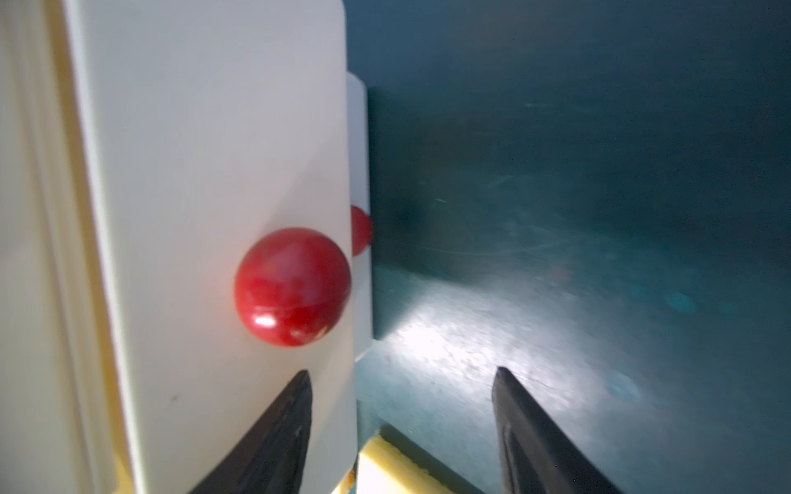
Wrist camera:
Question: For the knob at x=293, y=286, what's the left/right correction for the gripper (millimetres)? A rough figure will do.
Answer: left: 35 mm

Question: wrist cam: the knob at x=293, y=286 above or below the jaws' center line, how far
Answer in millimetres. A rough figure will do.
Answer: up: 32 mm

Question: What depth does the camera see the knob at x=293, y=286 at (millimetres)? A rough figure will do.
Answer: 92 mm

